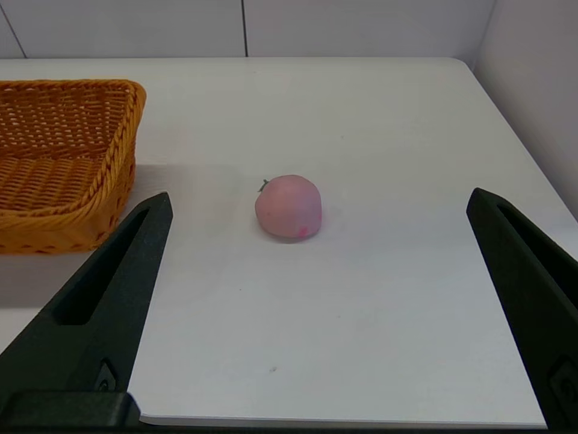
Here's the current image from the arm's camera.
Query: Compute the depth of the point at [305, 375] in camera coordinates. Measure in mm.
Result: 258 mm
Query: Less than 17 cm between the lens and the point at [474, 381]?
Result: no
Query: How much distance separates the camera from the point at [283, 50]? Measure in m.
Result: 0.653 m
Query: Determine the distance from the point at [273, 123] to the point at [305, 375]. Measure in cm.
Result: 32.9 cm
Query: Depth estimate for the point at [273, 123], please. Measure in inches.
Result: 19.5 in
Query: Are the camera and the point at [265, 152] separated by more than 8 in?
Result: yes
